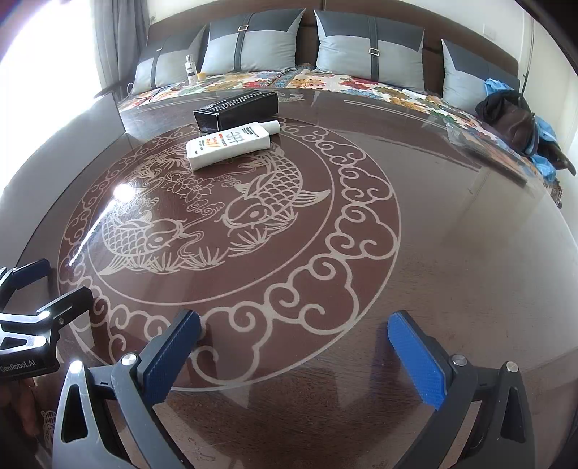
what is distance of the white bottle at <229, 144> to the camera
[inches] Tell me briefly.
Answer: The camera is separated from the white bottle at <229, 144> by 7.7 inches.
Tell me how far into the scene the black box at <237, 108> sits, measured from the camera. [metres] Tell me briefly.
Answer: The black box at <237, 108> appears at a camera distance of 0.223 metres.
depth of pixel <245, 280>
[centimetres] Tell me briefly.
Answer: From the viewpoint of this photo, pixel <245, 280> is 12.9 centimetres away.
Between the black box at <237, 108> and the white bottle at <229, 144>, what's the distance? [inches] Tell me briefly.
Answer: distance from the black box at <237, 108> to the white bottle at <229, 144> is roughly 2.8 inches
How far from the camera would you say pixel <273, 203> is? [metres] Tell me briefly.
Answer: In this image, the depth of pixel <273, 203> is roughly 0.166 metres.
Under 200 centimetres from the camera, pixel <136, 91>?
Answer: yes
